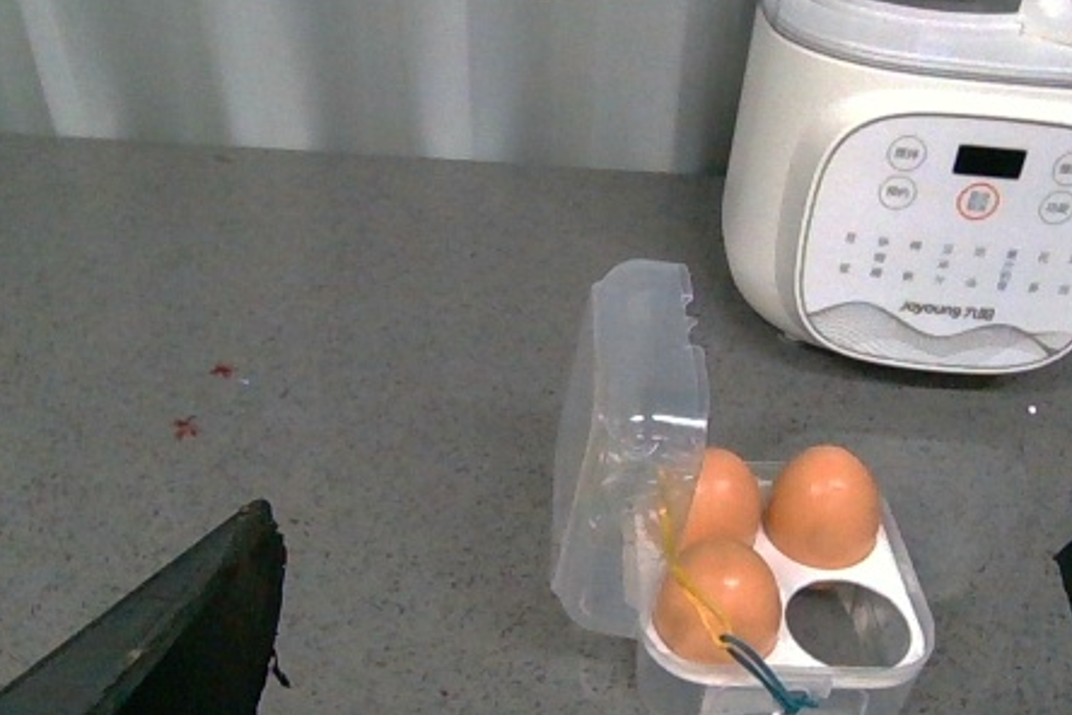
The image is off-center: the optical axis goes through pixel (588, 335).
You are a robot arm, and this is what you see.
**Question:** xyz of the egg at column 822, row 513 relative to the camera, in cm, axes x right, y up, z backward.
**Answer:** (8.3, -6.3, -34.3)

